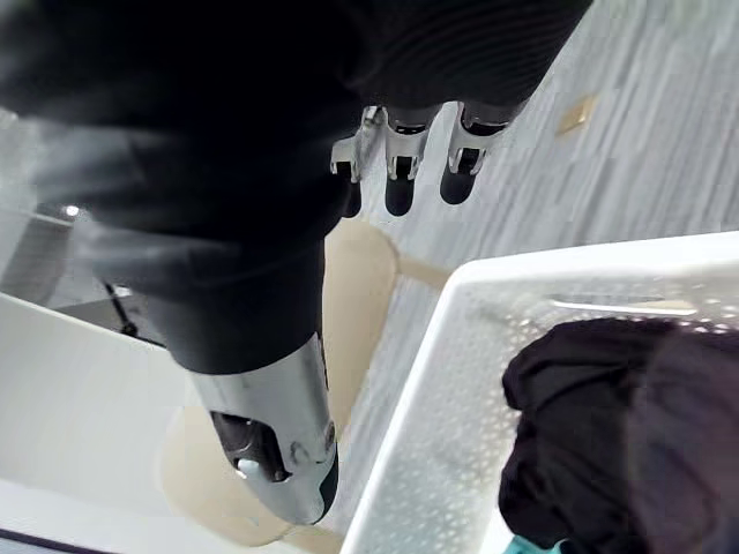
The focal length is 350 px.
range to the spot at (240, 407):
71mm
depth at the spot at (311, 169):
60mm
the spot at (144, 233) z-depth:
55mm
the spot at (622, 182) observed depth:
877mm
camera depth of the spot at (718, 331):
209mm
